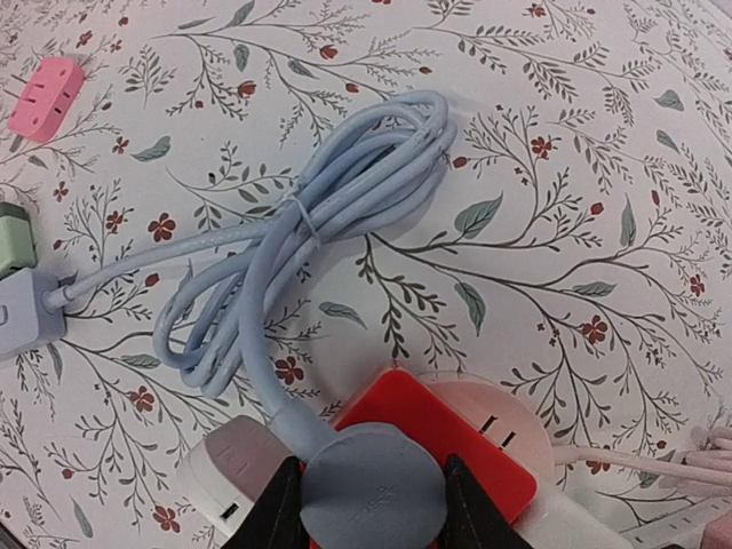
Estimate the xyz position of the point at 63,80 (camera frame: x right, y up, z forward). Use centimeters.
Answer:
(-21.4, 13.5, 19.3)

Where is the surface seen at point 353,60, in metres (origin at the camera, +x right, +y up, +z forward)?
(-0.008, 0.125, 0.206)

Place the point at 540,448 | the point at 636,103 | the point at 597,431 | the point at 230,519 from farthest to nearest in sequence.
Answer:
the point at 636,103, the point at 597,431, the point at 540,448, the point at 230,519

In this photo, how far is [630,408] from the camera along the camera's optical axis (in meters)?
0.18

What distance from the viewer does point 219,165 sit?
0.652 ft

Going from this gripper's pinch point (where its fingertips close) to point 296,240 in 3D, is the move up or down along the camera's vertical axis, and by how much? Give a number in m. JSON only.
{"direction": "up", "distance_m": 0.066}

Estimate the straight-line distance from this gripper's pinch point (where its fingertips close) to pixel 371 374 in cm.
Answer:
9.2

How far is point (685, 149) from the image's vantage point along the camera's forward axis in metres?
0.20

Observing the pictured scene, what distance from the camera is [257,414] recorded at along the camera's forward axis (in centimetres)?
18.3

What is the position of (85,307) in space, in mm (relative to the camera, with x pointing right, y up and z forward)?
(-168, -21, 190)

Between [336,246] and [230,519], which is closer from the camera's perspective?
[230,519]

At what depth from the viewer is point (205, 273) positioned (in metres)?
0.17

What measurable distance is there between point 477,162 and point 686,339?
0.568 ft

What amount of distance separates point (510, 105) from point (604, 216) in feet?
0.28

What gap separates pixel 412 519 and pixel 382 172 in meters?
0.14

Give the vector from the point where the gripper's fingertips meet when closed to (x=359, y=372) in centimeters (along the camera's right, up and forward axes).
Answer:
(-0.5, 0.4, 9.2)

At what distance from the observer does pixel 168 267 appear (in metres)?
0.19

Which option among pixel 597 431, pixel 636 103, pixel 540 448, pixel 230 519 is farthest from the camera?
pixel 636 103

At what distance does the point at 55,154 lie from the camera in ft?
0.67

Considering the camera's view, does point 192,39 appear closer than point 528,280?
No

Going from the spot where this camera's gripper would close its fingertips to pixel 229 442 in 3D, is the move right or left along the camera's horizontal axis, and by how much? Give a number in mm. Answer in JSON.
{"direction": "left", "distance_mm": 46}

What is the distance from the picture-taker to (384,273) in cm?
19.1

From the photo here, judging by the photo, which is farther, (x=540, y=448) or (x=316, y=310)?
(x=316, y=310)

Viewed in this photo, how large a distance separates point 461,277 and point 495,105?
0.336 feet

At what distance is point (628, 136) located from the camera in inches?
7.89

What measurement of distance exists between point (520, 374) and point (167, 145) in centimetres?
23.4

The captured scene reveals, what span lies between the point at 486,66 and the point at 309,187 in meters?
0.13
